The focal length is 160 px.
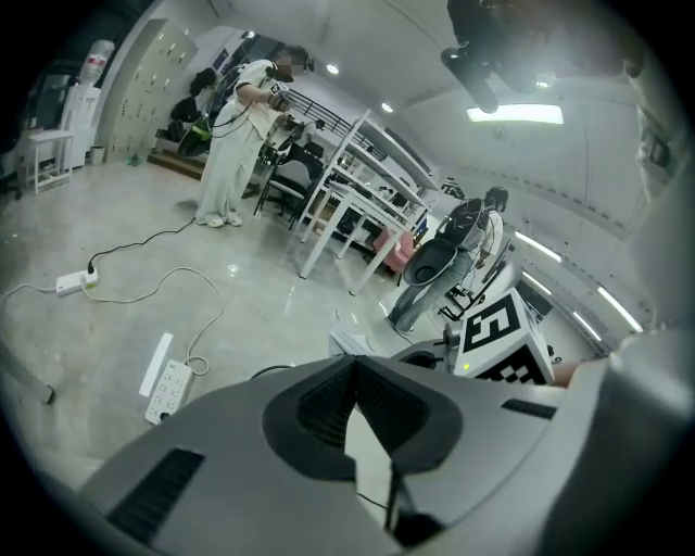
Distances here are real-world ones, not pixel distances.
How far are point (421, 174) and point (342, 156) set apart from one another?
1.420 m

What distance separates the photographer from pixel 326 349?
0.855m

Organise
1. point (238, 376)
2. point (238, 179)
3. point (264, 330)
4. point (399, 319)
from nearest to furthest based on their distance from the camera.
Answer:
point (238, 376) < point (264, 330) < point (238, 179) < point (399, 319)

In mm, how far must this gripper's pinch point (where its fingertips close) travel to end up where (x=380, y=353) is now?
1095

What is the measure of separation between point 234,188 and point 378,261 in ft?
4.468

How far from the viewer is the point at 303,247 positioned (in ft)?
5.862

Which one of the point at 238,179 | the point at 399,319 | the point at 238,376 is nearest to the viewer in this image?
the point at 238,376

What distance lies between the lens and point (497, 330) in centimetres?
9.9

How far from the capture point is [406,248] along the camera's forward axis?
104.08 inches

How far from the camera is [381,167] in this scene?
2.266m

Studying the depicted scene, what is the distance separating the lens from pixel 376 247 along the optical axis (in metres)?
2.634

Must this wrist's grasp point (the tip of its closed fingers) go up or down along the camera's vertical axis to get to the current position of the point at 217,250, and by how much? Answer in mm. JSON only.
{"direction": "up", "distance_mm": 239}

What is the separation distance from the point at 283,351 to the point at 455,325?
2.461 feet

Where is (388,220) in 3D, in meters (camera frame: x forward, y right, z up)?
(1.170, 0.268, 0.422)

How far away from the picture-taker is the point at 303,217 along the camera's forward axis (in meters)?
2.414

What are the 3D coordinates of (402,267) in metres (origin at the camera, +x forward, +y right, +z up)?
(2.487, 0.779, 0.155)

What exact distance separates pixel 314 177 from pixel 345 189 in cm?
185.5

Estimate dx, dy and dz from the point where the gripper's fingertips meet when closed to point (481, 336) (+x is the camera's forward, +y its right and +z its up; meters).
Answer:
(0.000, 0.098, 0.005)

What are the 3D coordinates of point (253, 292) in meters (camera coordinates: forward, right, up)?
(0.862, -0.568, -0.087)

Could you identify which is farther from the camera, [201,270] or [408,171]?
[408,171]

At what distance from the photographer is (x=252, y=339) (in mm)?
646

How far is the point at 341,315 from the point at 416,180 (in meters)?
3.310

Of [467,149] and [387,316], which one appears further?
[467,149]

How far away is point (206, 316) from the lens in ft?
1.886

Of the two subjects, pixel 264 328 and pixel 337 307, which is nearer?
pixel 264 328

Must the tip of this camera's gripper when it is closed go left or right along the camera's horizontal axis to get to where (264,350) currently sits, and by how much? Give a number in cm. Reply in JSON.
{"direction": "left", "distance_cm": 39.6}

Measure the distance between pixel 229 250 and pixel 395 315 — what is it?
4.943 ft
